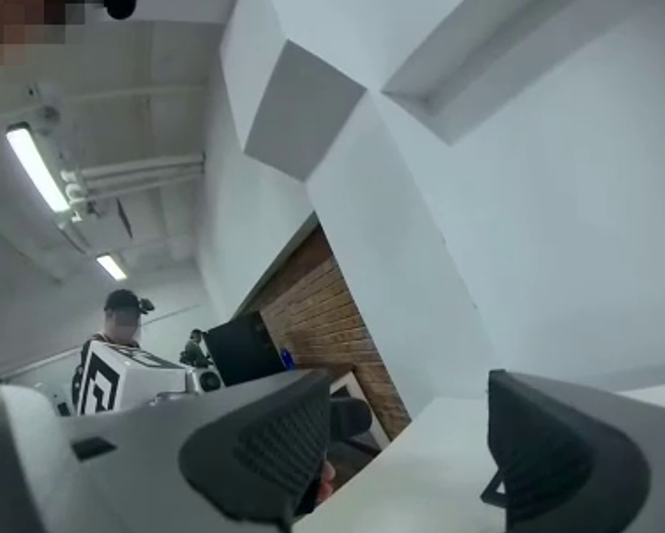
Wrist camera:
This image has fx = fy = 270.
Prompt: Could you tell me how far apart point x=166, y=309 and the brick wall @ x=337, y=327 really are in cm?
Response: approx. 393.3 cm

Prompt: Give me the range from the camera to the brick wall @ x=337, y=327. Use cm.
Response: approx. 130.5 cm

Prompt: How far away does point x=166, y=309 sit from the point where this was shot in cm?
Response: approx. 416.1 cm

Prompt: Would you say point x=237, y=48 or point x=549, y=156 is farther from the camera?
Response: point x=237, y=48

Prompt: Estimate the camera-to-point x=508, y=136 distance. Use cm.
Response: approx. 42.5 cm

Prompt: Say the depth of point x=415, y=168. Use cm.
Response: approx. 47.3 cm

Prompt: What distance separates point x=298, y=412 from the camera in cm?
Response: approx. 8.0 cm

